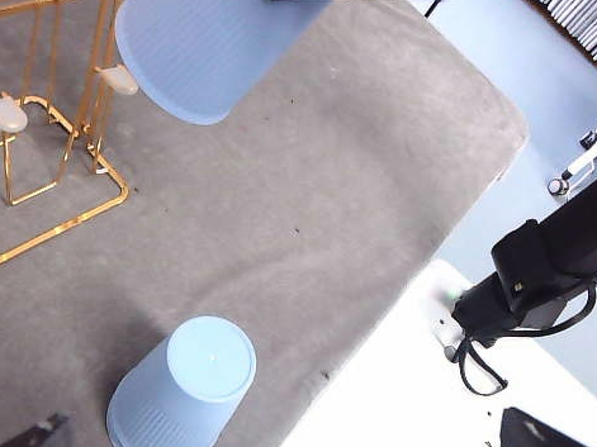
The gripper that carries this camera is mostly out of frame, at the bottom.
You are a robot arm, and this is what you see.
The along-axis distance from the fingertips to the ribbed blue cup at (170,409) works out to 20.0 centimetres.
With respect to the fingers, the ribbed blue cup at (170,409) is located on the left.
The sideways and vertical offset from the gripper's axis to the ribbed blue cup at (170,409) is 7.3 centimetres to the left and 12.2 centimetres down.
